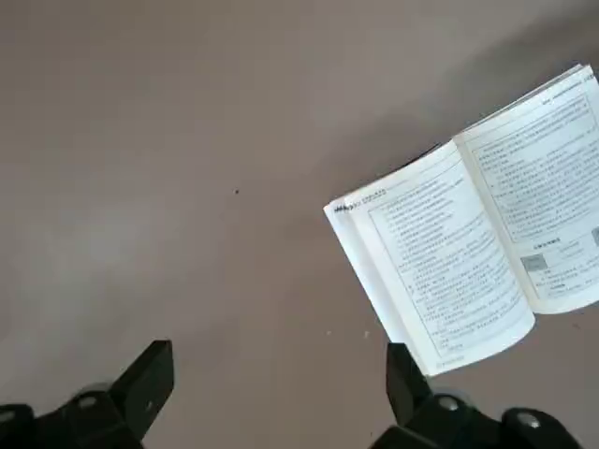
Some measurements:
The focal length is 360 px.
Query: Find the book and give the pixel. Write 'NOT_FOUND' for anything that's not in the picture.
Result: (469,242)
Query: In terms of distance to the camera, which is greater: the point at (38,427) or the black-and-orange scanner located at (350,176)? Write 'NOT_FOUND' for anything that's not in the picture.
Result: NOT_FOUND
